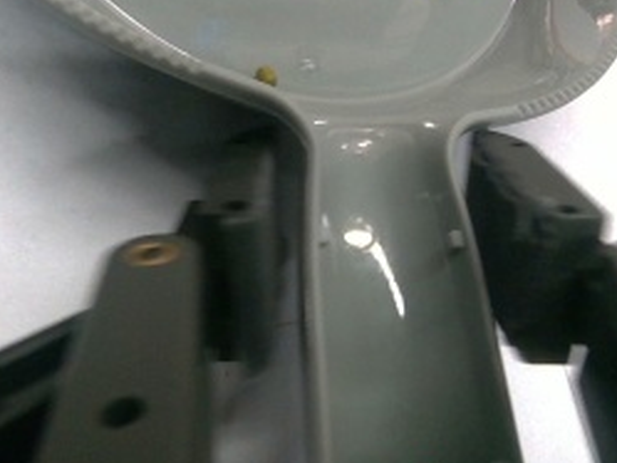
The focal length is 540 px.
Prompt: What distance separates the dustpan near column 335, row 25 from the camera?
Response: Around 12.8 centimeters

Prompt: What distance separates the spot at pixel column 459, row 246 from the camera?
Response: Around 8.4 centimeters

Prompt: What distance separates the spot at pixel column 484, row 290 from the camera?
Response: Around 8.0 centimeters

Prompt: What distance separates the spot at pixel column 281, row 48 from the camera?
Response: Around 12.1 centimeters

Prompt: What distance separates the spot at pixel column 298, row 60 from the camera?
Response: Around 12.1 centimeters

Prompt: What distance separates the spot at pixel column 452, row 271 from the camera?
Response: Around 8.2 centimeters

